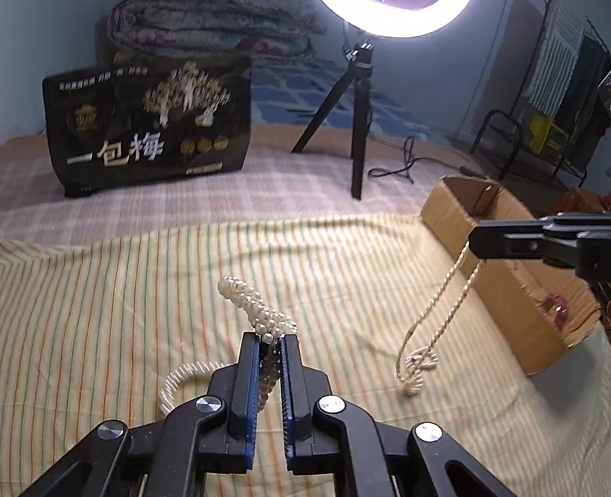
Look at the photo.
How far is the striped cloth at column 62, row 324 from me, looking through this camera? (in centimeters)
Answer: The z-distance from the camera to the striped cloth at column 62, row 324 is 18.0 cm.
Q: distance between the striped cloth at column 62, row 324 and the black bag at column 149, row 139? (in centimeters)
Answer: The Euclidean distance from the striped cloth at column 62, row 324 to the black bag at column 149, row 139 measures 21.5 cm.
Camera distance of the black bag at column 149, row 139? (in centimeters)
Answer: The distance between the lens and the black bag at column 149, row 139 is 30.1 cm.
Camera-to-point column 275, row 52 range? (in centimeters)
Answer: The range from the camera to point column 275, row 52 is 94.9 cm.
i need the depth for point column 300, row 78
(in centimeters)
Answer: Point column 300, row 78 has a depth from the camera of 91.3 cm.
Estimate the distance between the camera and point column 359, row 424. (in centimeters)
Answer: From the lens, point column 359, row 424 is about 7.0 cm away.
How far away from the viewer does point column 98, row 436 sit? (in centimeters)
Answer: From the lens, point column 98, row 436 is about 5.3 cm away.
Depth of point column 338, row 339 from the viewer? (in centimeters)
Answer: The photo places point column 338, row 339 at a depth of 24.2 cm.
